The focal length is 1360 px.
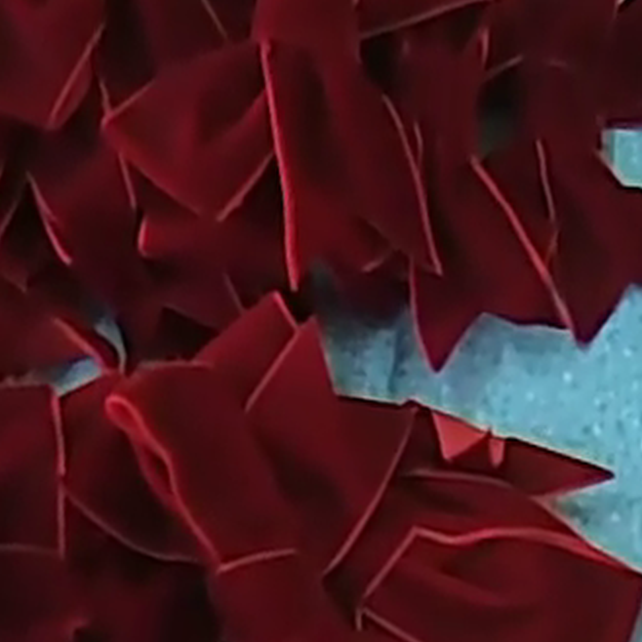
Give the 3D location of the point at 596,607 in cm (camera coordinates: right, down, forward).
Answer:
(6.4, 6.6, 31.6)

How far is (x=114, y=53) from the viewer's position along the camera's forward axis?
34.8 centimetres

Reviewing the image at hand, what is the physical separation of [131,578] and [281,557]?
0.110ft

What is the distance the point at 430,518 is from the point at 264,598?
45 mm

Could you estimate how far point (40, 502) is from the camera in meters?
0.31

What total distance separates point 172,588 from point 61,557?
0.085 ft

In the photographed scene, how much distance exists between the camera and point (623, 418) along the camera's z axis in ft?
1.16

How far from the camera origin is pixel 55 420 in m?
0.33

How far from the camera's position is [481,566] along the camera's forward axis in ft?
1.05

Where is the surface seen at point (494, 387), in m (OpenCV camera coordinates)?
(0.047, 0.018, 0.364)

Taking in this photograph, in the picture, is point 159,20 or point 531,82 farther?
point 531,82

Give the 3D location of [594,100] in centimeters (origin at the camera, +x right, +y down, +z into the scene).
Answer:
(8.2, -6.6, 39.9)

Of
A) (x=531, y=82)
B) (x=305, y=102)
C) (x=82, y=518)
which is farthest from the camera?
(x=531, y=82)

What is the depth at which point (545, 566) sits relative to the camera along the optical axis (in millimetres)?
319

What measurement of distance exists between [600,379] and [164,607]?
0.422 feet

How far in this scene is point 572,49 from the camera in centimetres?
39.3

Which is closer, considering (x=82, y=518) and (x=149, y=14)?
(x=82, y=518)

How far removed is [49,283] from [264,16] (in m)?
0.09

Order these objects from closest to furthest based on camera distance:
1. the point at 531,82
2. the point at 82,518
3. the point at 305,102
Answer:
the point at 82,518 → the point at 305,102 → the point at 531,82

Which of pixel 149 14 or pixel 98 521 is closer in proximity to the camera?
pixel 98 521

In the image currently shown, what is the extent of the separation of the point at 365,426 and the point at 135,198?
8.2 centimetres

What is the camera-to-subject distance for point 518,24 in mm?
388

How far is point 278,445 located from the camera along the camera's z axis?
327mm
